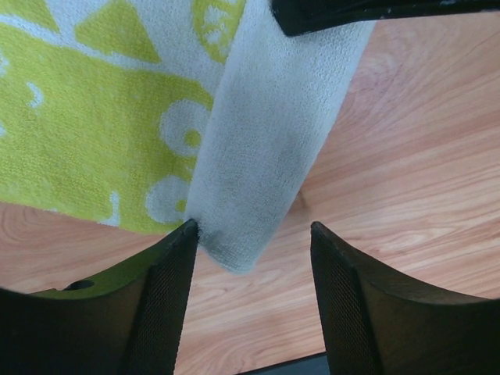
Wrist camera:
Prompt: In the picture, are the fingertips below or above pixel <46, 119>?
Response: below

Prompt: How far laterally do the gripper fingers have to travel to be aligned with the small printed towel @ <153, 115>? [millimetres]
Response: left: 39 millimetres

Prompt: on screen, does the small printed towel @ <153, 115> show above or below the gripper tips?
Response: above

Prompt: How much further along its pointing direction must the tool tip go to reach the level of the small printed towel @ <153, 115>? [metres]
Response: 0.018 metres

